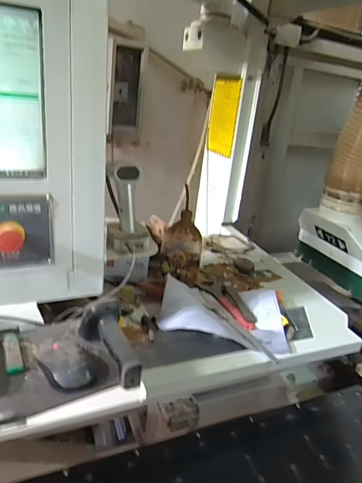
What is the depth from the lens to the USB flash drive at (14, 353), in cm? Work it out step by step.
Edge pixels: (7, 332), (17, 374)
Real size across the line of sight ≈ 6.4 cm
Size in pixels = √((17 − 7)² + (374 − 332)²) = 43 px
Focal length ≈ 390 px
Depth = focal length × real size / size in pixels = 390 × 6.4 / 43 = 58.0 cm
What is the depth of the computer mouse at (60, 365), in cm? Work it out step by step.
Edge pixels: (35, 361), (94, 361)
Real size across the line of sight ≈ 8.7 cm
Size in pixels = 94 − 35 = 59 px
Depth = focal length × real size / size in pixels = 390 × 8.7 / 59 = 57.5 cm
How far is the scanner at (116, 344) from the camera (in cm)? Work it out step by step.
Edge pixels: (94, 301), (127, 389)
Real size across the line of sight ≈ 14.1 cm
Size in pixels = √((127 − 94)² + (389 − 301)²) = 94 px
Depth = focal length × real size / size in pixels = 390 × 14.1 / 94 = 58.5 cm
